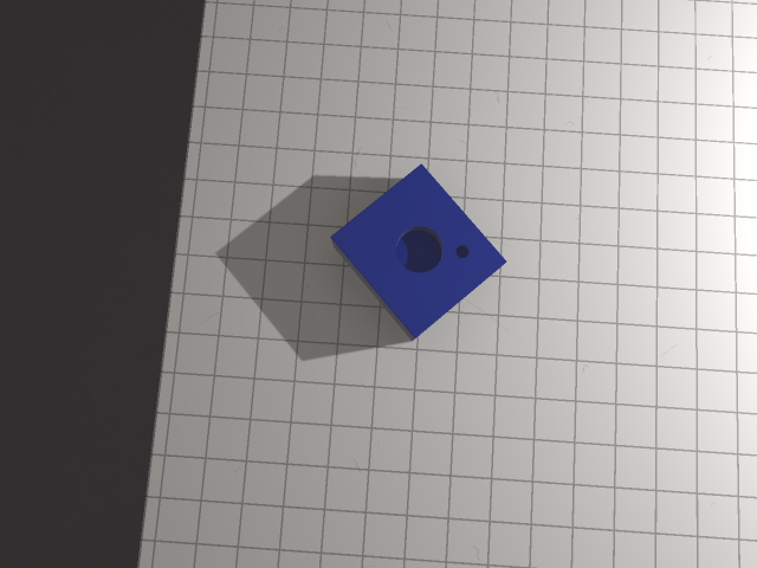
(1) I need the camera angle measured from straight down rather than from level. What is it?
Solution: Approx. 8°
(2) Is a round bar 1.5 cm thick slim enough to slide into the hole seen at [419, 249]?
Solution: Yes
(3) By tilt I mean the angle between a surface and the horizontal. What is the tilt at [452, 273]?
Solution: Approx. 0°
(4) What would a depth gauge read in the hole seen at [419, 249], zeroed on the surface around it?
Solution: Approx. 1.0 cm
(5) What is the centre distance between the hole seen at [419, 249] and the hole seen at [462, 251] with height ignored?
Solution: Approx. 2.8 cm
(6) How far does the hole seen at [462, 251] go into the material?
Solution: Approx. 0.4 cm
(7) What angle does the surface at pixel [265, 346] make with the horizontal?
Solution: Approx. 0°
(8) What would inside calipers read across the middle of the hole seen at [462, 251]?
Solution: Approx. 0.9 cm
